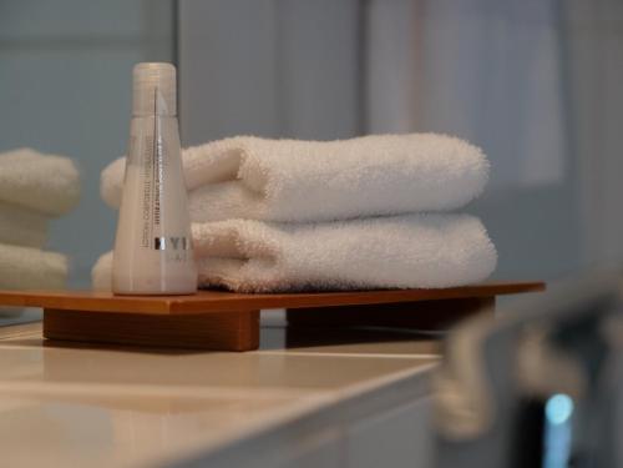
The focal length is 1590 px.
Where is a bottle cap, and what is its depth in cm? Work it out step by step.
Pixel: (153, 89)
Opposite edges: (153, 63), (153, 114)
Apparent size = 114 - 63 = 51 px
Actual size ~ 2.4 cm
Distance = focal length * actual size / apparent size = 1590 * 2.4 / 51 = 74.8 cm
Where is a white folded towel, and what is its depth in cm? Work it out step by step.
Pixel: (339, 252)
Opposite edges: (96, 263), (492, 248)
Apparent size = sqrt((492 - 96)**2 + (263 - 248)**2) = 396 px
Actual size ~ 19.4 cm
Distance = focal length * actual size / apparent size = 1590 * 19.4 / 396 = 77.9 cm
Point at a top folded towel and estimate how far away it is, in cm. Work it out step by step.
Pixel: (322, 179)
Opposite edges: (101, 186), (486, 171)
Apparent size = sqrt((486 - 101)**2 + (186 - 171)**2) = 385 px
Actual size ~ 18.9 cm
Distance = focal length * actual size / apparent size = 1590 * 18.9 / 385 = 78.1 cm
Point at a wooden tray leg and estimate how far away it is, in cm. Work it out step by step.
Pixel: (156, 328)
Opposite edges: (44, 326), (258, 331)
Apparent size = sqrt((258 - 44)**2 + (331 - 326)**2) = 214 px
Actual size ~ 10.2 cm
Distance = focal length * actual size / apparent size = 1590 * 10.2 / 214 = 75.8 cm
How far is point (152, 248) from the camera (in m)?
0.750
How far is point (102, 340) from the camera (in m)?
0.773
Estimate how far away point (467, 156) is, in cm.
82.2
